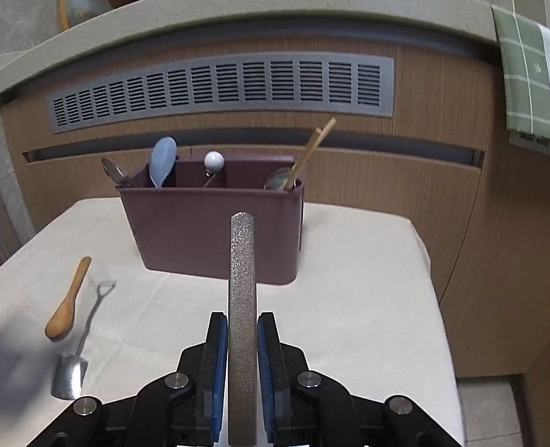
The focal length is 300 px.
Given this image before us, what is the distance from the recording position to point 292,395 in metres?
0.07

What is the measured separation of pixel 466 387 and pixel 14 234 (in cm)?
128.5

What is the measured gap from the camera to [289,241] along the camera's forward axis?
274mm

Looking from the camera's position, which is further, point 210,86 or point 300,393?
point 210,86

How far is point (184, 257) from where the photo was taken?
0.30 meters

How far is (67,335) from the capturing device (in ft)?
0.74

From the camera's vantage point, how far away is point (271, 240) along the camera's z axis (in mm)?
271

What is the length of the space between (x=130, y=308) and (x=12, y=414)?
0.17m

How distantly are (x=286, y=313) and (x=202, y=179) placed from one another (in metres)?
0.17

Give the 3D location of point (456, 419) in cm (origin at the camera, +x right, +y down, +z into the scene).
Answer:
(14.3, 14.1, 16.0)

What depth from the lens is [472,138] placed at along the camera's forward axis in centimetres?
34.5

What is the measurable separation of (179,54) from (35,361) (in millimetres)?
419

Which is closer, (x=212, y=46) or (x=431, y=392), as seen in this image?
(x=431, y=392)

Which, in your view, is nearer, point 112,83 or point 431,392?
point 431,392

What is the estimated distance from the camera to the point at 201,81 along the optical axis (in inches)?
14.95

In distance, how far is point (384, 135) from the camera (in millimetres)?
379

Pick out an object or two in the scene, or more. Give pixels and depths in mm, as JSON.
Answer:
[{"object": "wooden spoon", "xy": [68, 304], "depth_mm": 256}, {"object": "caddy", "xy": [214, 230], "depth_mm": 276}, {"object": "shovel-shaped spoon", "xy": [75, 358], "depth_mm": 206}, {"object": "metal spoon", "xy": [242, 329], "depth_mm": 113}, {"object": "counter", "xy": [365, 304], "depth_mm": 271}]

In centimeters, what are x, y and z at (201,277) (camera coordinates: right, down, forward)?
(-7.7, 5.7, 30.9)
